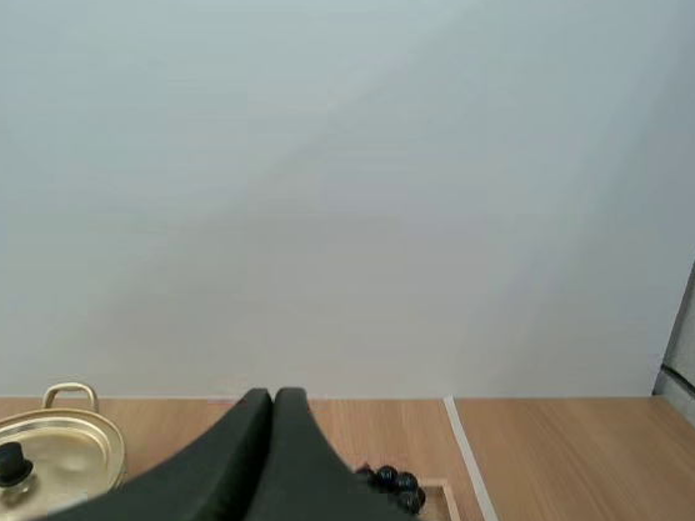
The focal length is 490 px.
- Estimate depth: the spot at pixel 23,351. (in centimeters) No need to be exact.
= 55
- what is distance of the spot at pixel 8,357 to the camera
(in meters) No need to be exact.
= 0.56
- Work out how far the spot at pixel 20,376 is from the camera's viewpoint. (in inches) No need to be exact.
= 22
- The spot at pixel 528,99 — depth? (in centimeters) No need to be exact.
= 47
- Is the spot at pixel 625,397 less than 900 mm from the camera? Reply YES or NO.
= YES
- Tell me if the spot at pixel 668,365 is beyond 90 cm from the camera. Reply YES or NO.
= NO
